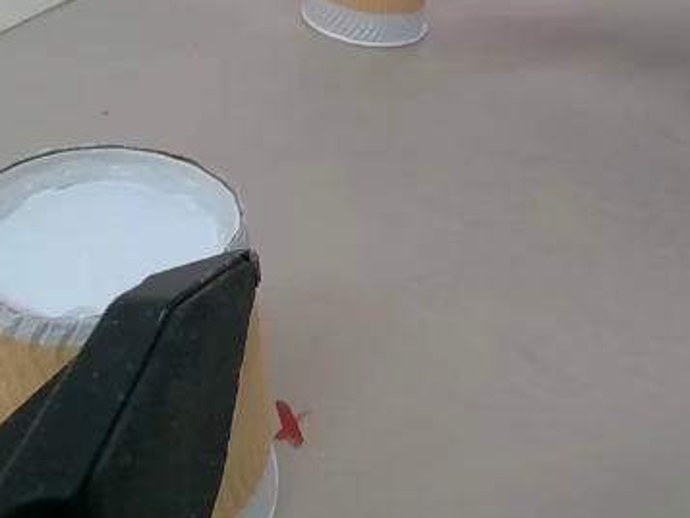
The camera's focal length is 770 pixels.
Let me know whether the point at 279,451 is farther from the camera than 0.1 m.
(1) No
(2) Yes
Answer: 2
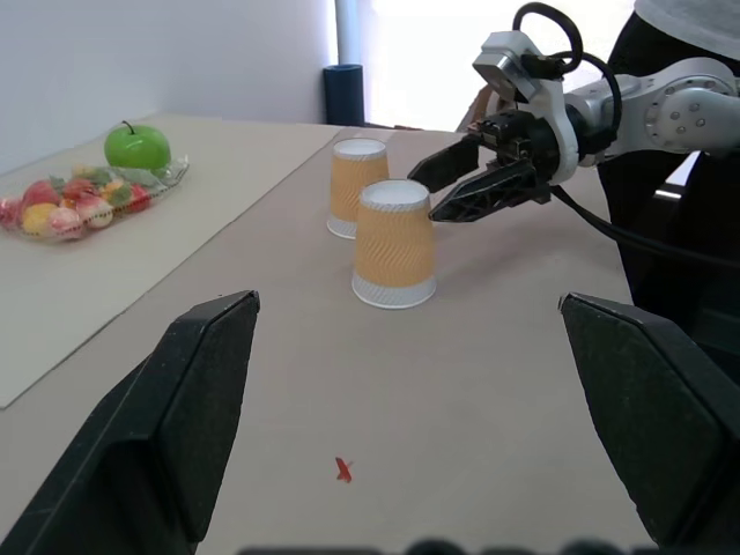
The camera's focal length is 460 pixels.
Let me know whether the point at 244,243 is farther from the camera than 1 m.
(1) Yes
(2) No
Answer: 2
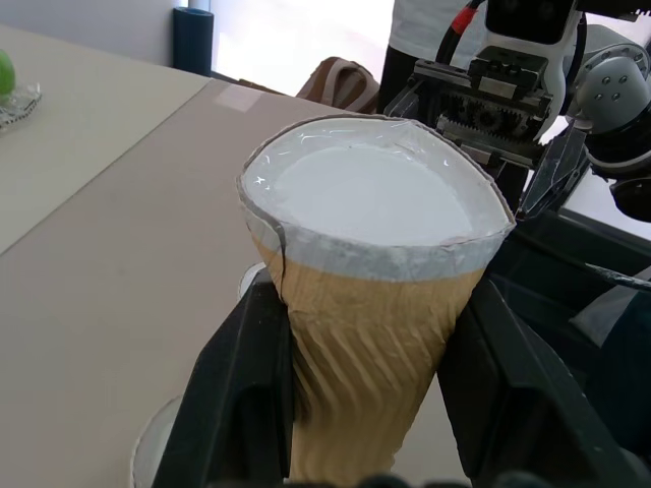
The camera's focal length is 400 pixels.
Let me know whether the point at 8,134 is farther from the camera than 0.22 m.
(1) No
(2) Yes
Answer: 2
